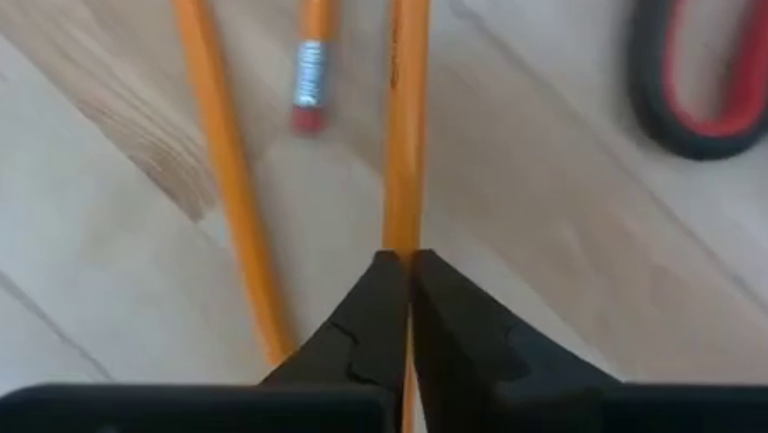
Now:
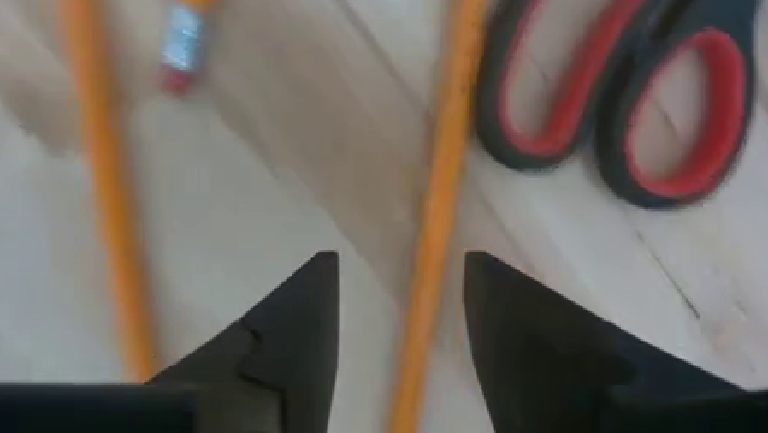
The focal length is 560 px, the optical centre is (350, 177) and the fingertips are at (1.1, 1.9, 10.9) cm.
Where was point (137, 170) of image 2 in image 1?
[277, 220]
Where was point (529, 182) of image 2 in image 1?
[715, 171]
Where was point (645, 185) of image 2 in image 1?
out of view
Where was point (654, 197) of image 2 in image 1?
out of view
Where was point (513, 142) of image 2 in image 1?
[689, 128]
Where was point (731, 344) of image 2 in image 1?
out of view
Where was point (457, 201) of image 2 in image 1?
[627, 212]
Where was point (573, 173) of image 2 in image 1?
out of view
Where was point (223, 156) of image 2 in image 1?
[361, 194]
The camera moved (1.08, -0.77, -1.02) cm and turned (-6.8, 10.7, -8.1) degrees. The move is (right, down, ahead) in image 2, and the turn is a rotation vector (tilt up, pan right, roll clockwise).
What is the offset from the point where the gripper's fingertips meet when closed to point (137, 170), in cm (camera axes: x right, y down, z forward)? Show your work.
Same point in image 1: (277, 220)
Lens distortion: small
Without the rotation = (277, 220) rotated by (6.8, -10.7, 8.1) degrees = (166, 135)
Disparity in y = 135 - 170 = -35 px
Pixels from centre = 135 - 177 = -42 px
Depth = (focal length × move down - pixels from centre × move ahead) / disparity = (560 × (-0.77) - (-42) × (-1.02)) / (-35) = (-431.2 - 42.84) / (-35) = -474.04 / (-35) = 13.5 cm
Right of the camera = (x - centre x) × depth / focal length = (137 - 350) × 13.5 / 560 = -5.1 cm
Down from the camera = (y - centre y) × depth / focal length = (170 - 177) × 13.5 / 560 = -0.2 cm
Offset = (right, down, depth) - fingertips = (-5.1, -0.2, 13.5) - (1.1, 1.9, 10.9) = (-6.2, -2.1, 2.6) cm
Would the fingertips close on that exact spot? no
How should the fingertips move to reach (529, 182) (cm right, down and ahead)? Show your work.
Same point in image 1: (715, 171)
Lens distortion: small
Without the rotation = (715, 171) rotated by (6.8, -10.7, 8.1) degrees = (584, 148)
Disparity in x = 584 - 529 = 55 px
Pixels from centre = 584 - 350 = 234 px
Depth = (focal length × move right - pixels from centre × move ahead) / disparity = (560 × 1.08 - 234 × (-1.02)) / 55 = (604.8 - (-238.68)) / 55 = 843.48 / 55 = 15.3 cm
Right of the camera = (x - centre x) × depth / focal length = (529 - 350) × 15.3 / 560 = 4.9 cm
Down from the camera = (y - centre y) × depth / focal length = (182 - 177) × 15.3 / 560 = 0.1 cm
Offset = (right, down, depth) - fingertips = (4.9, 0.1, 15.3) - (1.1, 1.9, 10.9) = (3.8, -1.8, 4.4) cm
Would the fingertips close on that exact spot? no
